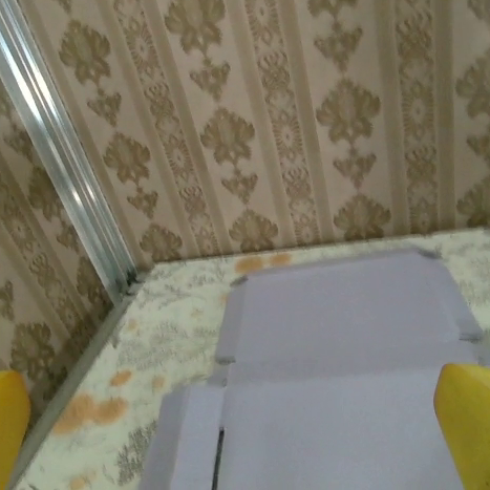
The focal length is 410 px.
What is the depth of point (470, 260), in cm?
42.3
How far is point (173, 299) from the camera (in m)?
0.513
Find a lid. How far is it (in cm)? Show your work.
Pixel: (395, 298)
Edges: (224, 319), (458, 292)
Apparent size = sqrt((458 - 224)^2 + (319 - 292)^2) = 236 px
Real size: about 23.6 cm
Depth = focal length * real size / apparent size = 410 * 23.6 / 236 = 41.0 cm
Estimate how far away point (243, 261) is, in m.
0.543
